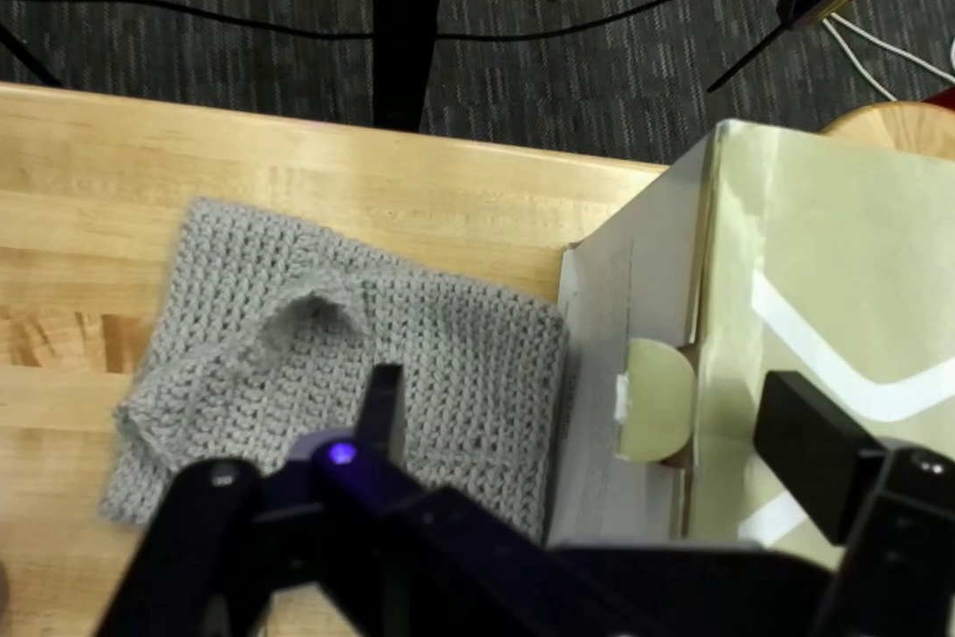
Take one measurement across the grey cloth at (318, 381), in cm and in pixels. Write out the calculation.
Physical span ~ 18.0 cm
Opposite edges: (144, 359), (552, 411)
Apparent span = sqrt((552 - 144)**2 + (411 - 359)**2) = 411 px
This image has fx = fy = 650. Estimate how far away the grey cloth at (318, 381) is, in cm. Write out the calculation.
Distance = focal length * physical span / apparent span = 650 * 18.0 / 411 = 28.5 cm
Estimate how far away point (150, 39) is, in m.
1.185
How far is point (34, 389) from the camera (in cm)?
29.1
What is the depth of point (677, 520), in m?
0.162
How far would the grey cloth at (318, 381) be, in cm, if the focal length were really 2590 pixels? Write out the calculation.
Distance = focal length * physical span / apparent span = 2590 * 18.0 / 411 = 113.4 cm
